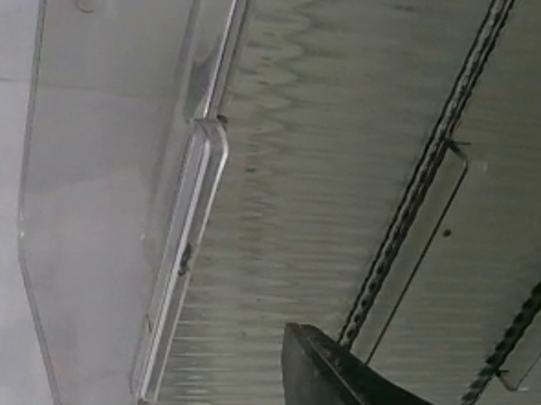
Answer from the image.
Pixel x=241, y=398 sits 17.6 centimetres from the camera.
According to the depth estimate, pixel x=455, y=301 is 18.2 centimetres from the camera.
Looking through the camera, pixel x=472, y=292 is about 18.2 centimetres away.
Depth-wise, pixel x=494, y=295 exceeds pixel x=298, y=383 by 5.4 centimetres.
